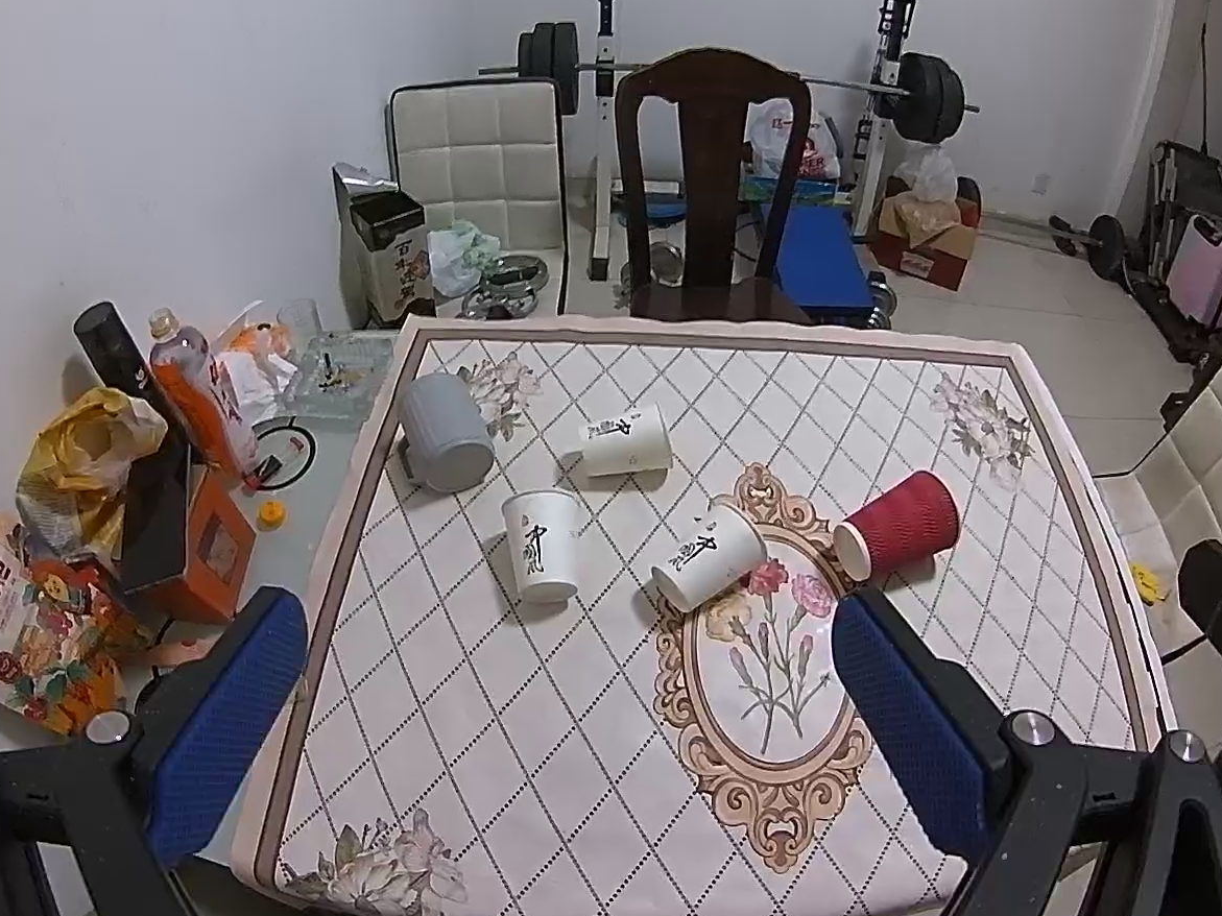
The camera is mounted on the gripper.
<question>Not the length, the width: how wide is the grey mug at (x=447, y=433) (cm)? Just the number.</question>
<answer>9.6</answer>
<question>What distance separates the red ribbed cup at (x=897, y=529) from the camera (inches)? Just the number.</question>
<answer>21.6</answer>
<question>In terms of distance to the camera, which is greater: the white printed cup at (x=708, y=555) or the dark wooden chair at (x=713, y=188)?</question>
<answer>dark wooden chair</answer>
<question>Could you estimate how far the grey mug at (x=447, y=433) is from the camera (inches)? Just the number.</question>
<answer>25.6</answer>
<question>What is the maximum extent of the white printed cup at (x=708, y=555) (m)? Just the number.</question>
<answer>0.105</answer>
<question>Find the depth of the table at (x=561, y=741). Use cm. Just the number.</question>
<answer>49.7</answer>
